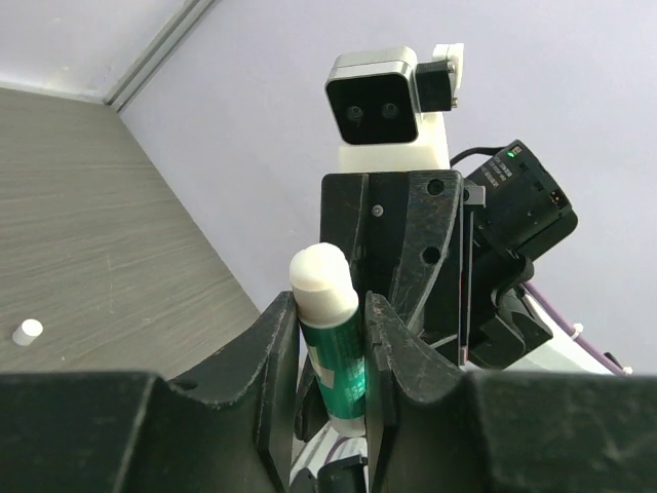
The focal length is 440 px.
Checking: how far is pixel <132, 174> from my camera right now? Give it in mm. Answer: Estimated at 779 millimeters.
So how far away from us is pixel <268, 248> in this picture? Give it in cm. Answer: The depth is 83.0 centimeters.
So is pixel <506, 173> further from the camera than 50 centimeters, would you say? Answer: no
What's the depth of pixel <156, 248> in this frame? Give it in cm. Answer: Roughly 70.8 centimeters.
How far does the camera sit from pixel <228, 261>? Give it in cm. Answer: It's 84.4 centimeters away.
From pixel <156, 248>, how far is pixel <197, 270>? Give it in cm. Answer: It comes to 8.1 centimeters.
